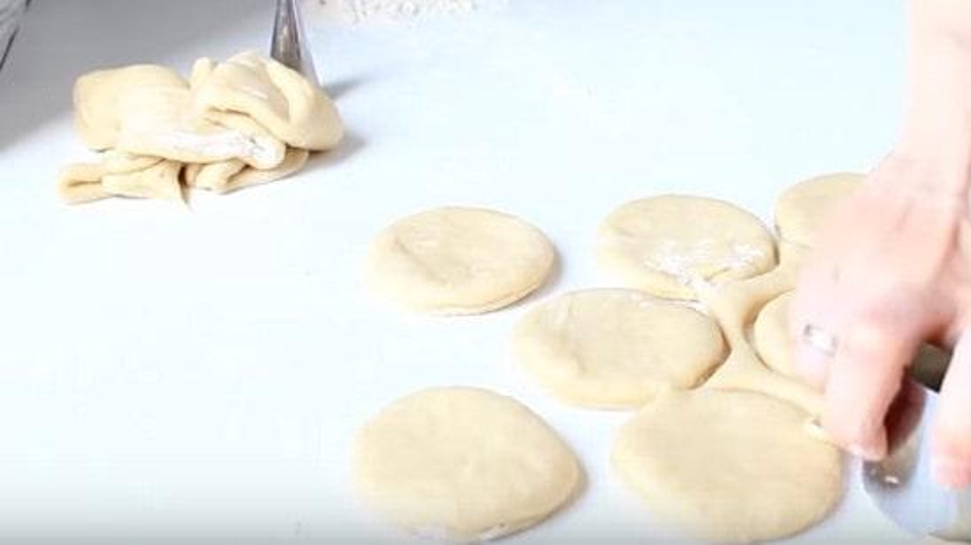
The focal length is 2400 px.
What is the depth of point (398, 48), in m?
1.143
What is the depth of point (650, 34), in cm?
117.2
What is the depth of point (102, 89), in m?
1.038
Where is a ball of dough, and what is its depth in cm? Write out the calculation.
Location: (616, 347)
Edges: (513, 345), (725, 348)
Size in the image = sqrt((725 - 513)**2 + (348 - 345)**2) = 212 px
Actual size ~ 8.1 cm
Depth = focal length * actual size / size in the image = 2400 * 8.1 / 212 = 91.7 cm
